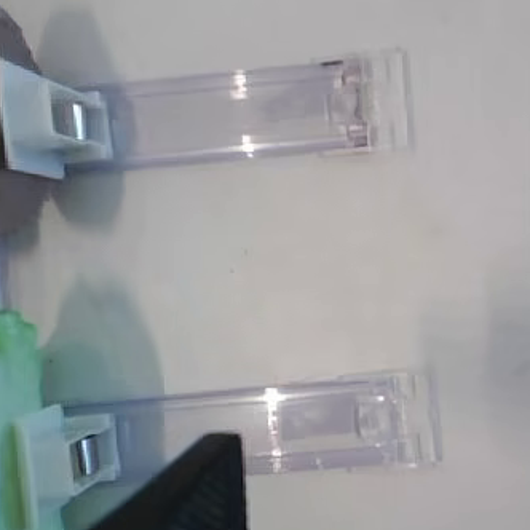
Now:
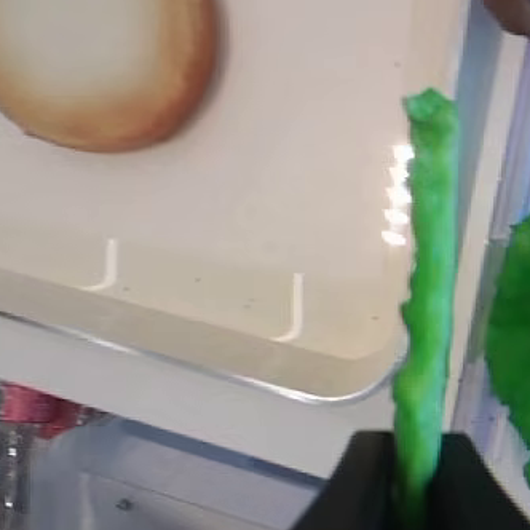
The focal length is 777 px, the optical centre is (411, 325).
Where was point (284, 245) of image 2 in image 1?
out of view
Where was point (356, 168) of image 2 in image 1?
out of view
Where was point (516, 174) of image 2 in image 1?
out of view
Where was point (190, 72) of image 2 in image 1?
out of view
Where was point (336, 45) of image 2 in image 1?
out of view
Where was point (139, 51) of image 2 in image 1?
out of view
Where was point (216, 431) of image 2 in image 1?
out of view
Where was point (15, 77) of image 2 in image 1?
out of view
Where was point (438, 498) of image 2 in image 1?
on the gripper
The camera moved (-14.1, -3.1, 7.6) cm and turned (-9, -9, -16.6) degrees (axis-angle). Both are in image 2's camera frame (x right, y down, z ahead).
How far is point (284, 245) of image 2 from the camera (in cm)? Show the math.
Same point in image 1: out of view, so can't triangulate
Depth by eye ≈ 28.3 cm
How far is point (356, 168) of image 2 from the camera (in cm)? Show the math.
Same point in image 1: out of view, so can't triangulate
Depth by eye ≈ 27.2 cm
